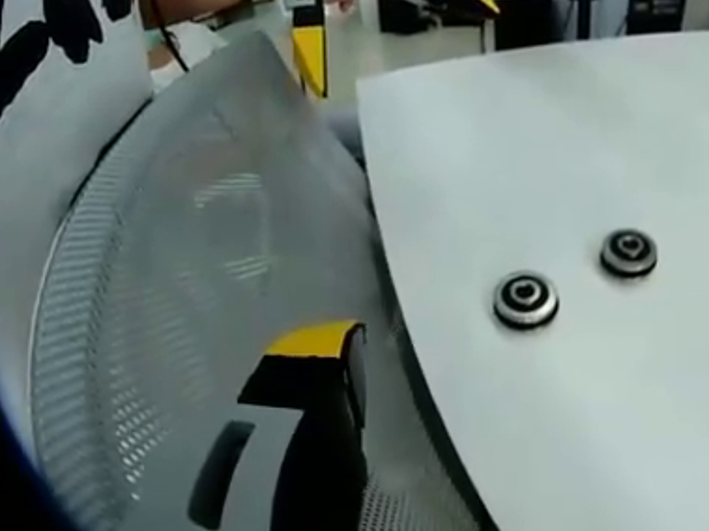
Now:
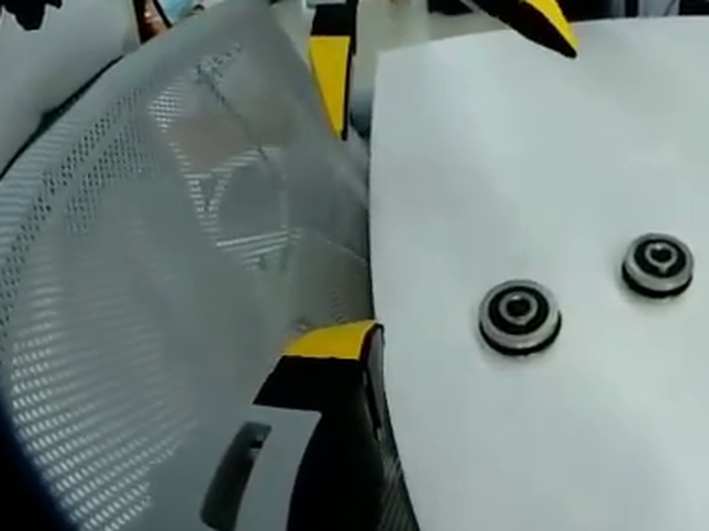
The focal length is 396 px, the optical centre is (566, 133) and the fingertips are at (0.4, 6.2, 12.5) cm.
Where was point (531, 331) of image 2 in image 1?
[536, 309]
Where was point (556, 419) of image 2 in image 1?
[564, 377]
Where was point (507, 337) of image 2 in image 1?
[517, 314]
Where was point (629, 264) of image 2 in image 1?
[606, 253]
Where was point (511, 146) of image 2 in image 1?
[486, 159]
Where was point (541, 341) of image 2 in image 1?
[544, 317]
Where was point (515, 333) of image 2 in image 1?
[523, 311]
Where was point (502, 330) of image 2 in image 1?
[513, 308]
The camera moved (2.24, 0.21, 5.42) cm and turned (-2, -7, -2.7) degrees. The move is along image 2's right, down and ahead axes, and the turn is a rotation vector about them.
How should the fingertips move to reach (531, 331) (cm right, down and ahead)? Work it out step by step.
Same point in image 1: (536, 309)
Lens distortion: noticeable, but triangulation still works here
With the camera's turn undone = (536, 309) rotated by (2, 7, 2.7) degrees = (577, 292)
Parallax in x = 577 - 531 = 46 px
Pixels from centre = 577 - 566 = 11 px
Depth = (focal length · move right - pixels from centre · move ahead) / parallax = (396 · 2.24 - 11 · 5.42) / 46 = (887.04 - 59.62) / 46 = 827.42 / 46 = 18.0 cm
Right of the camera ≈ -1.8 cm
Down from the camera ≈ 9.9 cm
Offset = (right, down, depth) - fingertips = (-1.8, 9.9, 18.0) - (0.4, 6.2, 12.5) = (-2.2, 3.7, 5.5) cm
Is that point where the fingertips would close? no
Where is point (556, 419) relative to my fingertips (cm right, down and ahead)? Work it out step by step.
Same point in image 1: (564, 377)
Lens distortion: too large to triangulate
Depth ≈ 15.3 cm
Right of the camera ≈ -0.5 cm
Down from the camera ≈ 13.6 cm
Offset = (right, down, depth) - fingertips = (-0.5, 13.6, 15.3) - (0.4, 6.2, 12.5) = (-0.9, 7.4, 2.8) cm
Is that point where the fingertips would close? no
